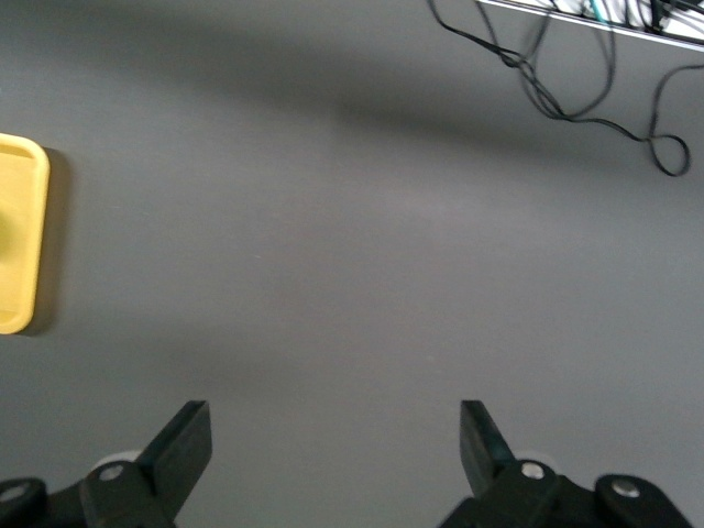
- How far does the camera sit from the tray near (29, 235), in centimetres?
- ~56.4 centimetres
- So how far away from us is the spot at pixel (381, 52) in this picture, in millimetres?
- ~592 millimetres
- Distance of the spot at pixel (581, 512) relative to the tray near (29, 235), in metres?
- ~0.682 metres
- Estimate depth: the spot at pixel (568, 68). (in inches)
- ~23.9 inches
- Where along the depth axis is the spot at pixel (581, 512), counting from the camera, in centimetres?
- ~9.7 centimetres
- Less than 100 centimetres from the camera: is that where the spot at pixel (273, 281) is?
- yes
